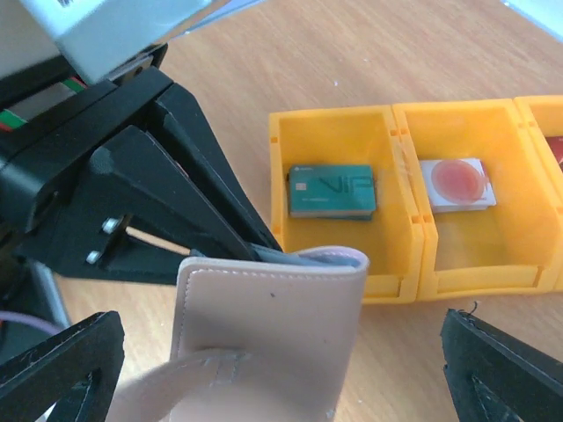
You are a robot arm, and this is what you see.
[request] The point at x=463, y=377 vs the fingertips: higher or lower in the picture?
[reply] In the picture, the point at x=463, y=377 appears lower than the fingertips.
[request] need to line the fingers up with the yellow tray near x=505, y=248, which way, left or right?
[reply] Right, no doubt.
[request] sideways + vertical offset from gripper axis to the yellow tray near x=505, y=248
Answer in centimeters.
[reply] You'd move 22.1 cm to the right and 11.1 cm down.
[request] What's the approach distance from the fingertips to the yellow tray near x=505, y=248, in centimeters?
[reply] It's 21.9 cm.
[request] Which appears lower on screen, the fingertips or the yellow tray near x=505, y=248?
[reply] The fingertips are lower in the photo.
